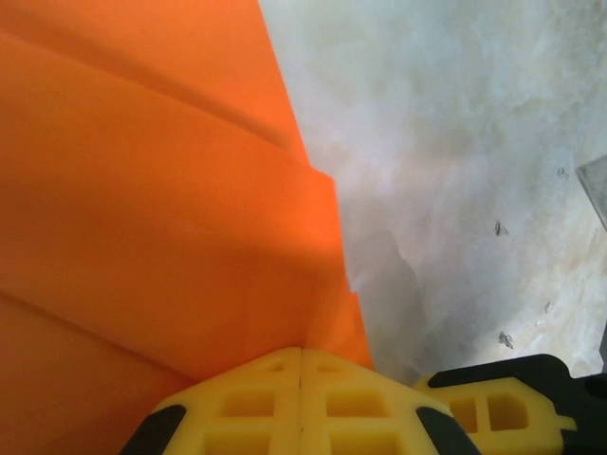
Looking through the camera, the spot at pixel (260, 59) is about 7.3 centimeters away.
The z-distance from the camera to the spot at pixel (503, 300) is 16.0 centimeters.
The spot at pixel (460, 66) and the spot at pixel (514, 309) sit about 11.5 centimeters from each other.
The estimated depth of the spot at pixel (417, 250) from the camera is 11.7 centimeters.
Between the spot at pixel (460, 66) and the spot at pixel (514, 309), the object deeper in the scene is the spot at pixel (514, 309).
